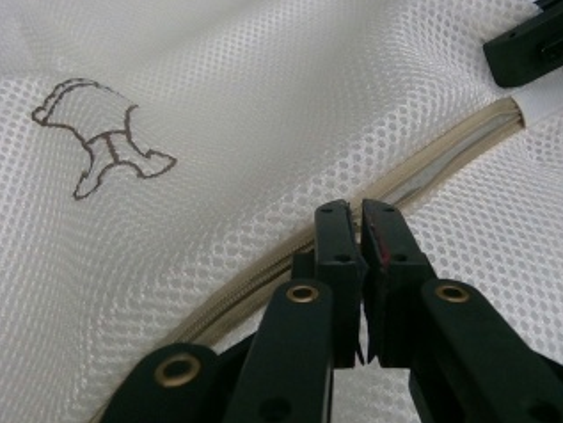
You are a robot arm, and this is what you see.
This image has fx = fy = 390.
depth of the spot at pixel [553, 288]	4.7 in.
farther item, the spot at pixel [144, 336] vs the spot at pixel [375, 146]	The spot at pixel [375, 146].
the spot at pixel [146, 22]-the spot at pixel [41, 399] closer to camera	The spot at pixel [41, 399].
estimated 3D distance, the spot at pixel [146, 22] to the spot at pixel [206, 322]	8.6 in.
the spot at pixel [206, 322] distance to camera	4.1 in.
